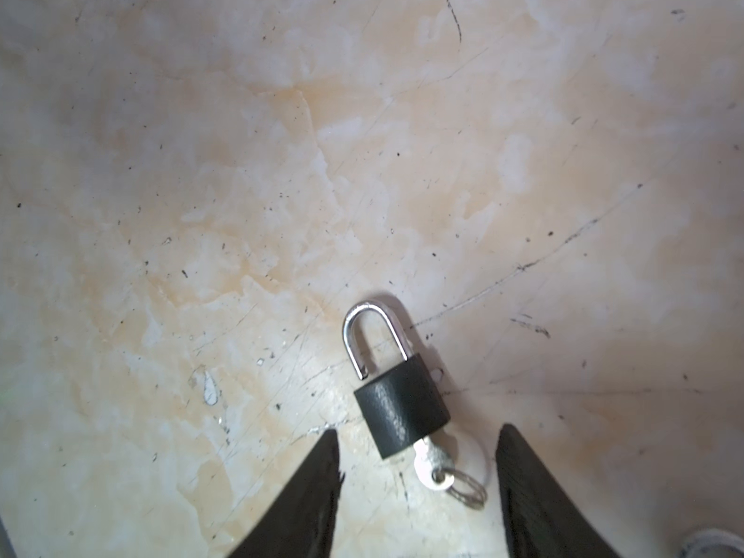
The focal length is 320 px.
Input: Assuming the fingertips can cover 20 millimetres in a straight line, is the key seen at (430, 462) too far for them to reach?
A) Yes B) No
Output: A
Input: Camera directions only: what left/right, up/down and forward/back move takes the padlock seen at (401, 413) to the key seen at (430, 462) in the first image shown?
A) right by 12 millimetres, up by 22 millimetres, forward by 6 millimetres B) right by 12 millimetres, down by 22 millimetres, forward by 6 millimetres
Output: B
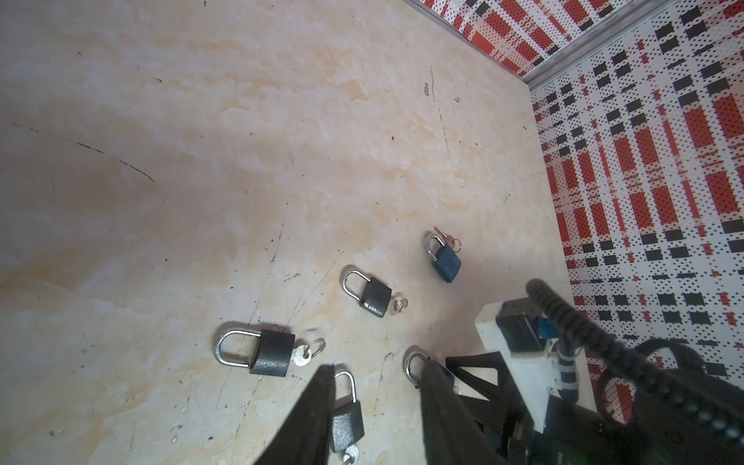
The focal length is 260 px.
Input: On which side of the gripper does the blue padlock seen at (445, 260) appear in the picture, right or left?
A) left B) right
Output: B
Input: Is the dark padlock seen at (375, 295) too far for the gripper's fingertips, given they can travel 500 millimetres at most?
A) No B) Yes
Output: A
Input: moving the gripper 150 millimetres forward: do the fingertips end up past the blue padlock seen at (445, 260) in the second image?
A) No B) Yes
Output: A
